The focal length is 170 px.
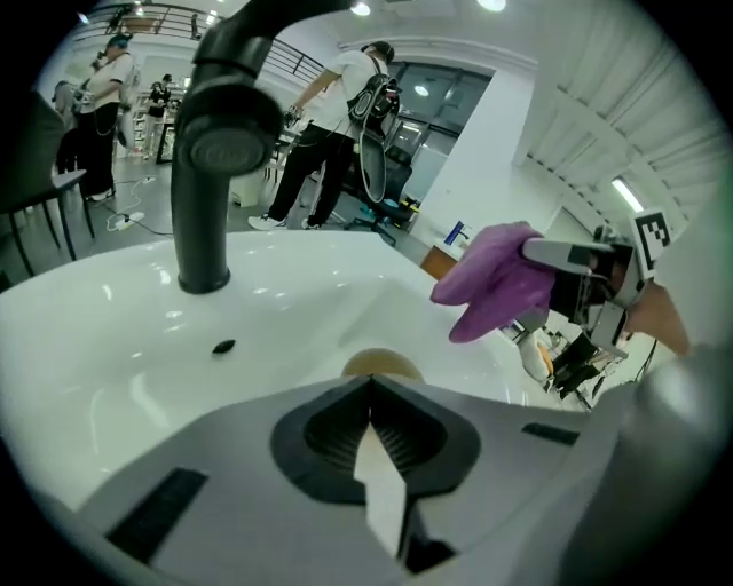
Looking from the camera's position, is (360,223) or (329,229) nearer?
(329,229)

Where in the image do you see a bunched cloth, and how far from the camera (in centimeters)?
[491, 282], 17.1 centimeters

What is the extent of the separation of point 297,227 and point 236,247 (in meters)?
1.358

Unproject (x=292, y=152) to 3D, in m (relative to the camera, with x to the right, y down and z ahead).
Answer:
(-0.475, -0.878, 0.872)

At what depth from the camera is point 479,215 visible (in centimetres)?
264.9

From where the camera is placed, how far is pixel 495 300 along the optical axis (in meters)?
0.166

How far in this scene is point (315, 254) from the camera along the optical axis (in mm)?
217

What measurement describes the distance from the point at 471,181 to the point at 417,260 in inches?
79.84

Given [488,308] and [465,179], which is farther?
[465,179]

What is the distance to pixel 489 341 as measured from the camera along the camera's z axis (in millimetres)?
255

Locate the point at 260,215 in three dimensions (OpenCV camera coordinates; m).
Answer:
(-0.871, -0.611, 1.210)

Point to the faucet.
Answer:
(211,150)

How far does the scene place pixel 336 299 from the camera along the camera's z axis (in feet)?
0.628

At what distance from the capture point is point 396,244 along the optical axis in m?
2.266

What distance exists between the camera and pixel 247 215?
1.125 meters

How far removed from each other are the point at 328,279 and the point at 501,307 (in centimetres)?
19.8

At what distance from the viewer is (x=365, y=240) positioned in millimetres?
331

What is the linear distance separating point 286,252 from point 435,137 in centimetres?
439.2

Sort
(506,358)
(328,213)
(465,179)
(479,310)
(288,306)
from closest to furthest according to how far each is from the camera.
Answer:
1. (288,306)
2. (479,310)
3. (506,358)
4. (328,213)
5. (465,179)
